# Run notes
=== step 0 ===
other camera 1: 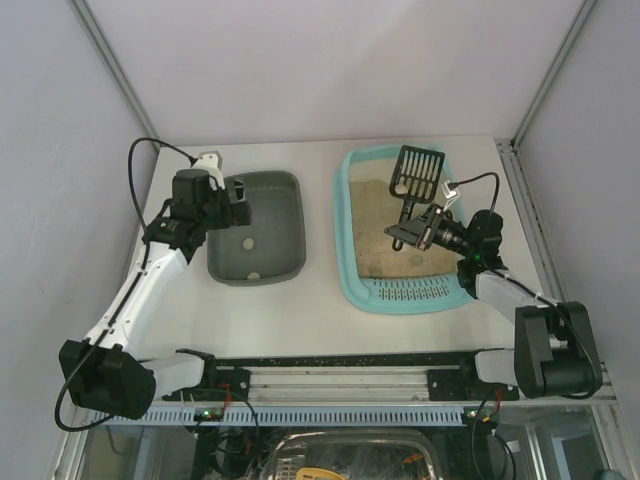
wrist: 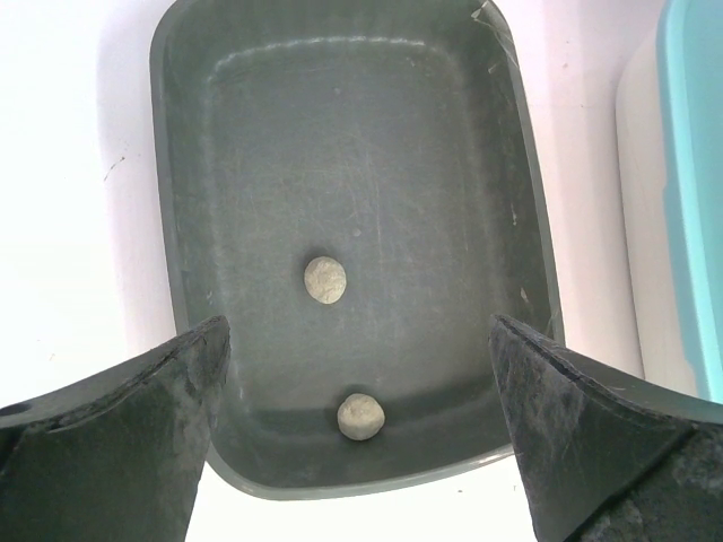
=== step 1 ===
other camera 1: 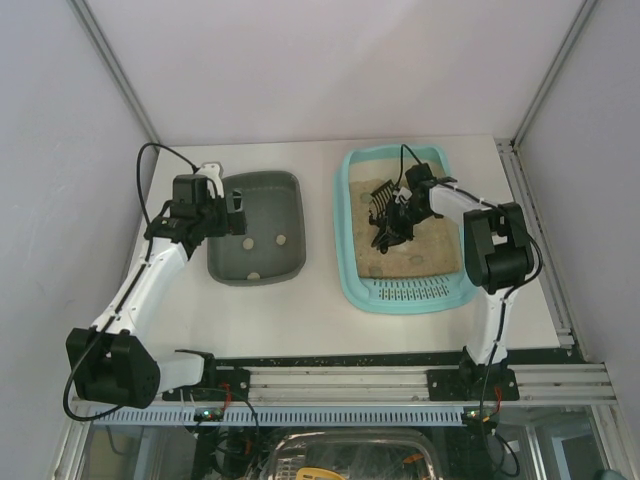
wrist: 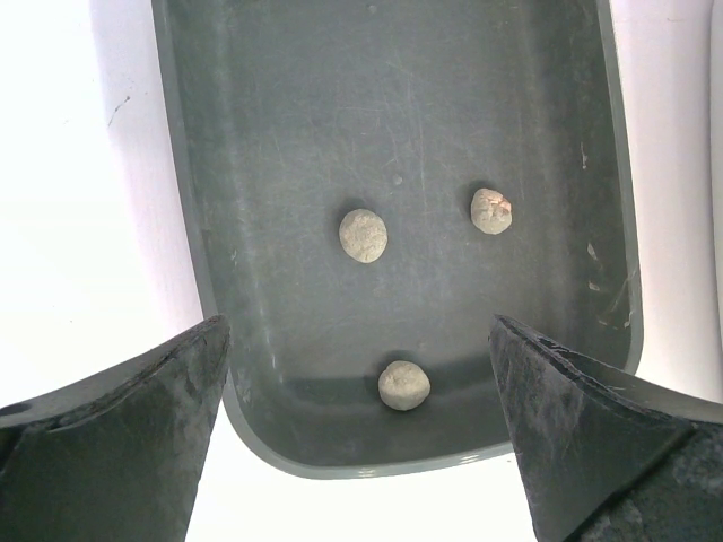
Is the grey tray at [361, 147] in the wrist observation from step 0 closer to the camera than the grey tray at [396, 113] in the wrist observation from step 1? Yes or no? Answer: No.
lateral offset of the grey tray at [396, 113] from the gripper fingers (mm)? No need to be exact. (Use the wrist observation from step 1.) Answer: 25 to the right
